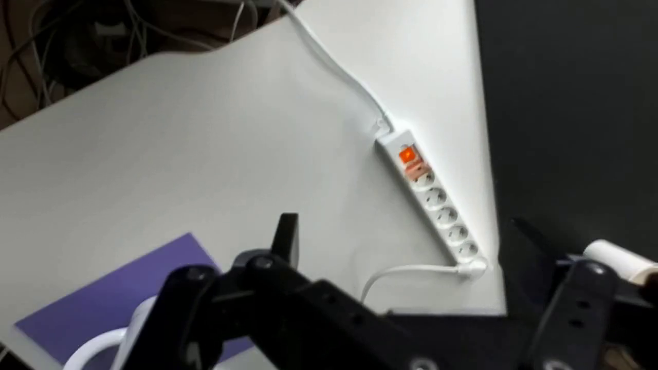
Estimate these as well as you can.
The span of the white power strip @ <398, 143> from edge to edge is 2.0 inches.
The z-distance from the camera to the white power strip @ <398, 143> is 22.1 inches.
